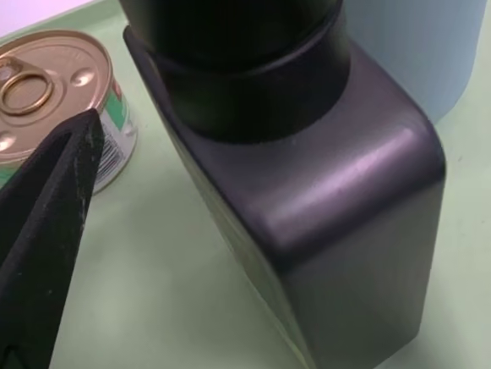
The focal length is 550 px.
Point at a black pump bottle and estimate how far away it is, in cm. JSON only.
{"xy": [304, 139], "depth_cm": 8.6}
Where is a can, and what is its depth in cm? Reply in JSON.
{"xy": [41, 78], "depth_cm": 21.2}
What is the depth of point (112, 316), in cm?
18.4
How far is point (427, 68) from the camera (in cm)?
17.1
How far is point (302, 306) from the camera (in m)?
0.096
